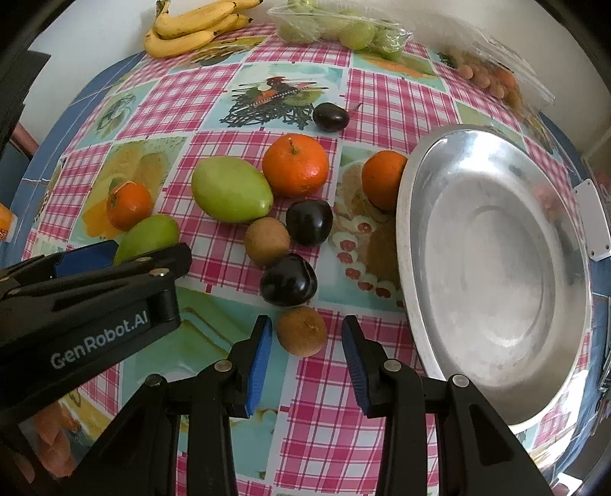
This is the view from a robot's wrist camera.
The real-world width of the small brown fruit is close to 24 mm.
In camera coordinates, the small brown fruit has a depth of 108 mm.
